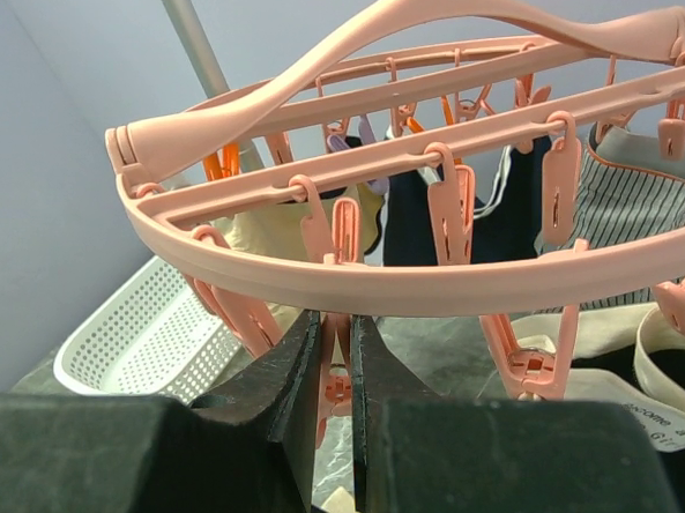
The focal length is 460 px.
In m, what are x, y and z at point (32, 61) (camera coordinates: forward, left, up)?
(0.784, 0.530, 0.333)

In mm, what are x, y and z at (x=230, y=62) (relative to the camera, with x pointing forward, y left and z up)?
(628, 154, 267)

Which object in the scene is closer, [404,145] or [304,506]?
[304,506]

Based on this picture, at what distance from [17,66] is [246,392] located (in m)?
0.930

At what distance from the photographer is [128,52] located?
2.321 feet

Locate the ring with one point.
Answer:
(437,282)

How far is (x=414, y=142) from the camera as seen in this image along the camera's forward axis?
17.6 cm

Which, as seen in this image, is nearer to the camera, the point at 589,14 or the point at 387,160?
the point at 387,160

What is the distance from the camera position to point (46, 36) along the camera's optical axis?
0.762m

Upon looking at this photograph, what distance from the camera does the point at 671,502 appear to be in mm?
29

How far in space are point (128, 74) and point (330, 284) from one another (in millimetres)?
767

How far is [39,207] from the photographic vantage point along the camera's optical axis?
0.809 meters

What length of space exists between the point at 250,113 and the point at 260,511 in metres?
0.195

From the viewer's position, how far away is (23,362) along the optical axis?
799 mm

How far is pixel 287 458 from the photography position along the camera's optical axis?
0.075 m

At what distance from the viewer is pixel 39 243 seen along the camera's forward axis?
2.665ft

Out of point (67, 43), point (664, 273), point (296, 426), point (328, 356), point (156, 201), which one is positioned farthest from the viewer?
point (67, 43)

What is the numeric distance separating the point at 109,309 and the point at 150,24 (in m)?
0.431
